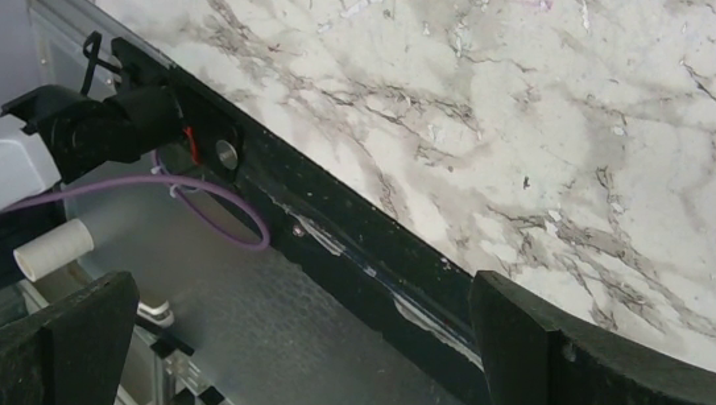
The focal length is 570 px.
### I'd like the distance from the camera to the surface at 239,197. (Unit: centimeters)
Estimated at 56.9 cm.

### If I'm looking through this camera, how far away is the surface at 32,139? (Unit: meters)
The depth is 0.437 m.

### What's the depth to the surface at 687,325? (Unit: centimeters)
The depth is 33.5 cm.

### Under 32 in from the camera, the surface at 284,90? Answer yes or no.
yes

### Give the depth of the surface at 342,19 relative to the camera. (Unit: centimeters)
Close to 39.5 cm.

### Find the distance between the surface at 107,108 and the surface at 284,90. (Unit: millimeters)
Somewhere around 162 mm.

